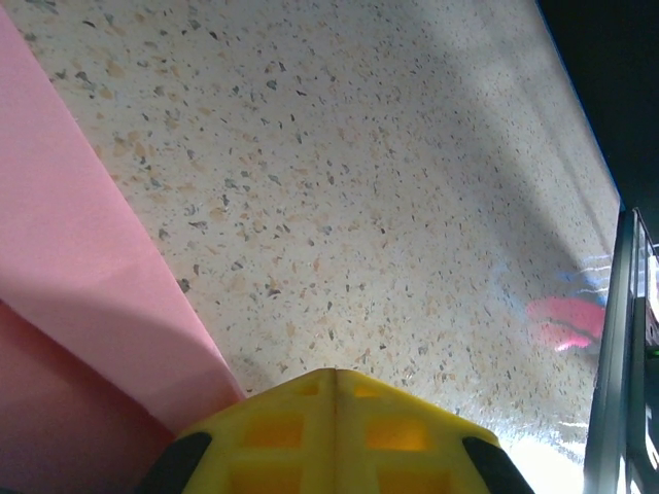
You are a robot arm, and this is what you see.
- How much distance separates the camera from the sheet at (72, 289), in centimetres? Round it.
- Around 7 centimetres
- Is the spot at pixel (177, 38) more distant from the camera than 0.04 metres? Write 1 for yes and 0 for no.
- 1
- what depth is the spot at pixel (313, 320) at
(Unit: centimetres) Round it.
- Around 11 centimetres
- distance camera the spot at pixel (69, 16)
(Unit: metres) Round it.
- Around 0.09 metres
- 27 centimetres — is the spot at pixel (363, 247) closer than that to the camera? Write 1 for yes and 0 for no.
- 1
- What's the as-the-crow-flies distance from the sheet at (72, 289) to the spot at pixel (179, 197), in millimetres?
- Around 32 millimetres
